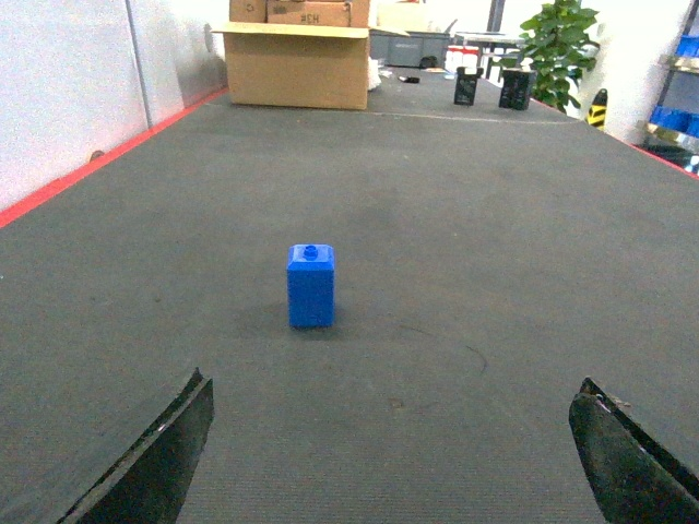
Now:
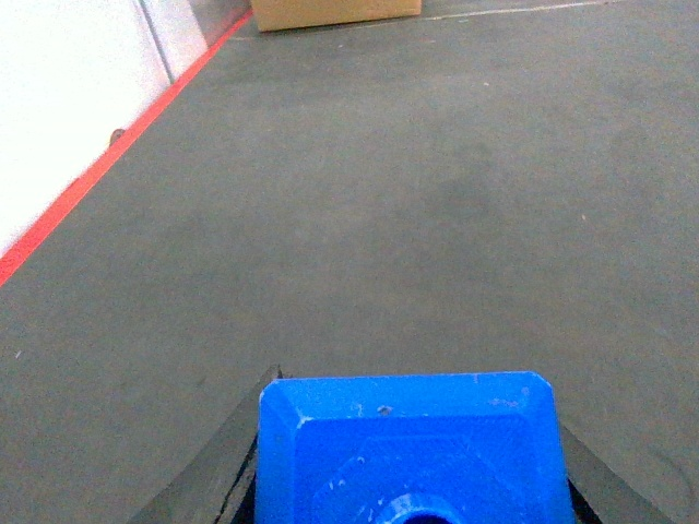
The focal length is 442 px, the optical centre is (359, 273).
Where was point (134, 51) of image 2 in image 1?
[124, 95]
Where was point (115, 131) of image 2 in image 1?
[95, 151]
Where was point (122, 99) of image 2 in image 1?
[107, 128]
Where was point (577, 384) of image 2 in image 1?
[428, 314]
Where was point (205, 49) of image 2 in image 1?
[182, 109]
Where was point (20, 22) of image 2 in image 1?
[44, 52]
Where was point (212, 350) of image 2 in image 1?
[168, 284]
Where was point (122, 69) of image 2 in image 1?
[112, 105]
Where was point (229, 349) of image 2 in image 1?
[182, 284]
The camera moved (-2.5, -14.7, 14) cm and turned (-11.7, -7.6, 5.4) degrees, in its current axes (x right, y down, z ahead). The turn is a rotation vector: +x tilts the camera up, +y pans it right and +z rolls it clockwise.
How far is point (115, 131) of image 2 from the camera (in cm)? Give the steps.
Same point in image 1: (95, 151)
Lens distortion: small
Corrected for the turn = (95, 151) rotated by (11.7, 7.6, -5.4) degrees = (139, 83)
Parallax in y = 83 - 131 = -48 px
Pixels from centre = 83 - 273 = -190 px
Depth = (focal length · move down - pixels from centre · move ahead) / parallax = (442 · (-14.7) - (-190) · 14) / (-48) = (-6497.4 - (-2660)) / (-48) = -3837.4 / (-48) = 79.9 cm
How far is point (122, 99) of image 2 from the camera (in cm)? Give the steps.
Same point in image 1: (107, 128)
Lens distortion: small
Corrected for the turn = (107, 128) rotated by (11.7, 7.6, -5.4) degrees = (146, 57)
Parallax in y = 57 - 99 = -42 px
Pixels from centre = 57 - 273 = -216 px
Depth = (focal length · move down - pixels from centre · move ahead) / parallax = (442 · (-14.7) - (-216) · 14) / (-42) = (-6497.4 - (-3024)) / (-42) = -3473.4 / (-42) = 82.7 cm
